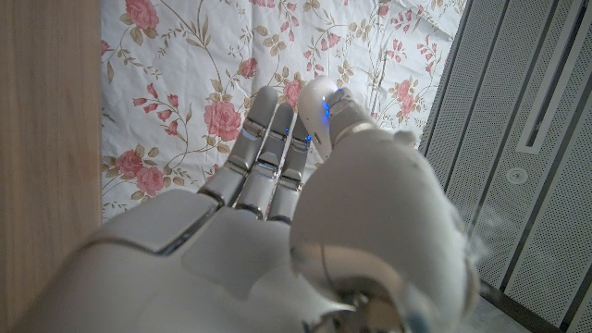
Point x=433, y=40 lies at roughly 61 centimetres from the camera.
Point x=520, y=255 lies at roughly 95 centimetres from the camera.
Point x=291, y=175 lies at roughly 14 centimetres from the camera.
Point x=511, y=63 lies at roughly 102 centimetres from the camera.
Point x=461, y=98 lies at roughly 121 centimetres from the camera.
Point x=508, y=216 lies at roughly 99 centimetres from the camera.
